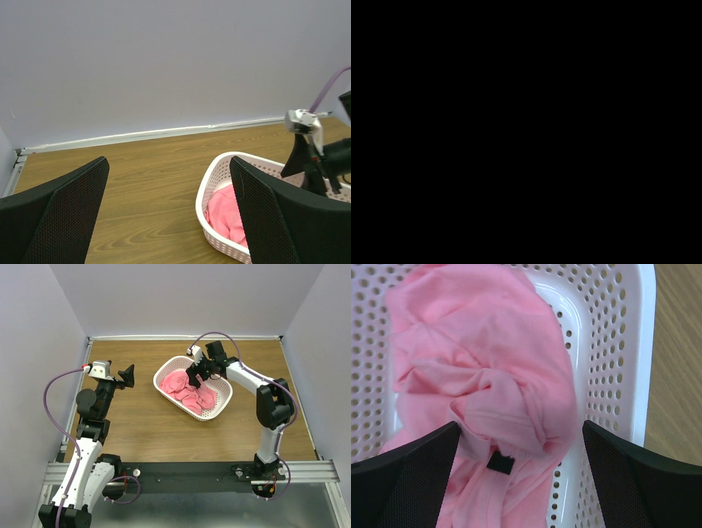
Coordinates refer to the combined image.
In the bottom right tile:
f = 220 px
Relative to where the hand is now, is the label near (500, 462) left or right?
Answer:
left
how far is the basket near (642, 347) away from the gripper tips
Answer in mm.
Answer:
about 94 mm
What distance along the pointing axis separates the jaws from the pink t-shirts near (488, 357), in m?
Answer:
about 0.066 m
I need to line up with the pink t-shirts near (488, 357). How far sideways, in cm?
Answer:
left by 2.8 cm
